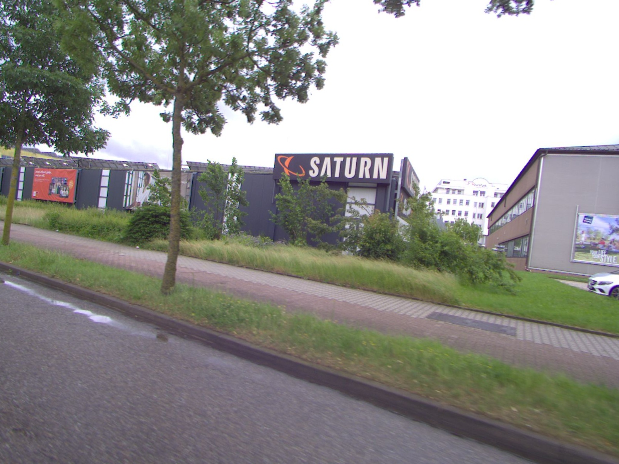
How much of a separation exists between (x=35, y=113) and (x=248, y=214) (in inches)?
590

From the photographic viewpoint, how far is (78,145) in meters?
11.7

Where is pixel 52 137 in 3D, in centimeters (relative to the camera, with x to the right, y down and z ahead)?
(-802, -285, 1162)

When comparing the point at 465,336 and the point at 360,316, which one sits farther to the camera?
the point at 360,316

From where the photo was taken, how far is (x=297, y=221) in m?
21.7

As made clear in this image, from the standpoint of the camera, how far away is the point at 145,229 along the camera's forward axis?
642 inches

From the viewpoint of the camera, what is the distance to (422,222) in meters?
14.9

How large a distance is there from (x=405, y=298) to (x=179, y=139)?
7.12 m

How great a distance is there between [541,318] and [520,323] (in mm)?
911

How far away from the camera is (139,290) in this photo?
22.1 feet

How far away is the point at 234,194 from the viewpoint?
23.7 metres

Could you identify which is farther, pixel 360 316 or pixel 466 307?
pixel 466 307

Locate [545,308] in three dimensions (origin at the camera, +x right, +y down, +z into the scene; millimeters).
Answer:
(6302, 1974, 10496)

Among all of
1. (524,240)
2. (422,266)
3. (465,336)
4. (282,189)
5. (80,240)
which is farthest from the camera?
(524,240)

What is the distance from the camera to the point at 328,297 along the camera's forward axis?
9428mm

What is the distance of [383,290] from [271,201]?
16.5 m

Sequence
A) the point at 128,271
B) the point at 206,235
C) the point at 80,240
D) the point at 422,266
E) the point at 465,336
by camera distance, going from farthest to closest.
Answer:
the point at 206,235
the point at 80,240
the point at 422,266
the point at 128,271
the point at 465,336

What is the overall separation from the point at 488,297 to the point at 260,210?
59.0ft

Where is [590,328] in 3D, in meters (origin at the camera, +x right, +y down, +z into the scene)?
(6.33, 2.09, 8.87)

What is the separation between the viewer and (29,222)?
836 inches

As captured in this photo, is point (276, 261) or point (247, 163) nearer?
point (276, 261)

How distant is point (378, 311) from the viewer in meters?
8.36

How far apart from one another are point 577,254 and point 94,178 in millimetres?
43356
